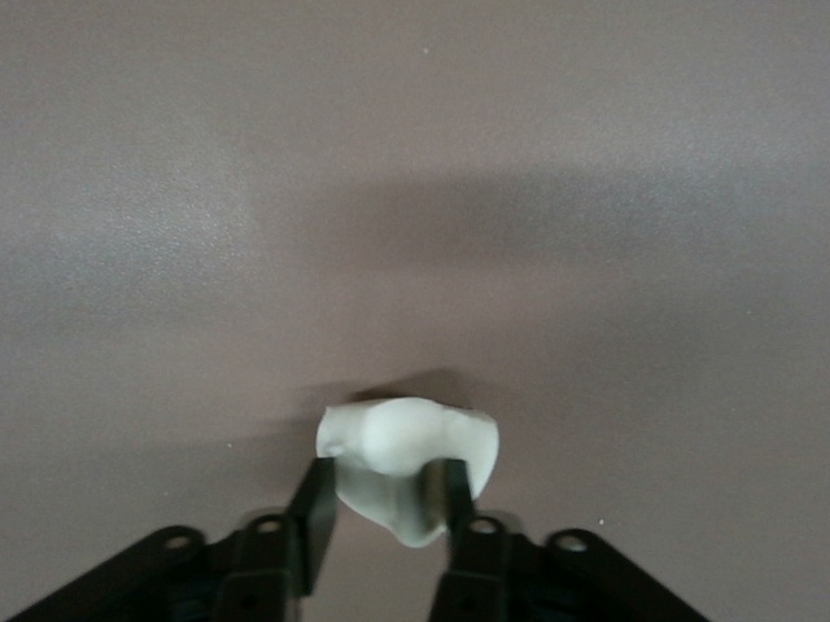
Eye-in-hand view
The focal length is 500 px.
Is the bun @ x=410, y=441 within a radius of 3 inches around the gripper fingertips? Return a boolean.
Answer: True
